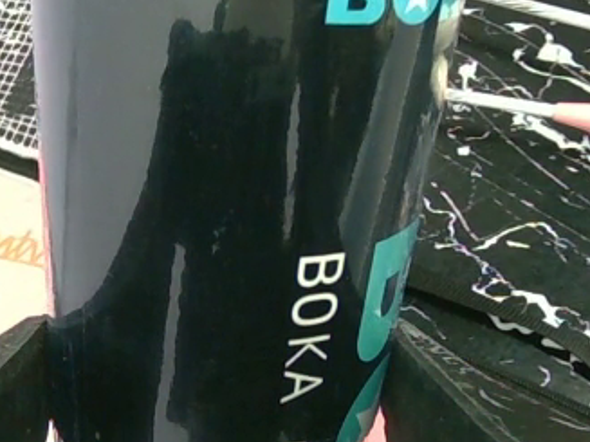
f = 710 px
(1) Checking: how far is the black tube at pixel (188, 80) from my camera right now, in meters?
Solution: 0.090 m.
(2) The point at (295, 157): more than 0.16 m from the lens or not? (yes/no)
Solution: No.
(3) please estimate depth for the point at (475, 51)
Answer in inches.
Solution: 17.3 in.
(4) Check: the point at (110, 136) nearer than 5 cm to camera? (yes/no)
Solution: No.
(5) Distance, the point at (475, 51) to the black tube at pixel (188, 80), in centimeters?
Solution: 37.9 cm.
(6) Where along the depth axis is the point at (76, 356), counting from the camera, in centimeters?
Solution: 11.4 cm.
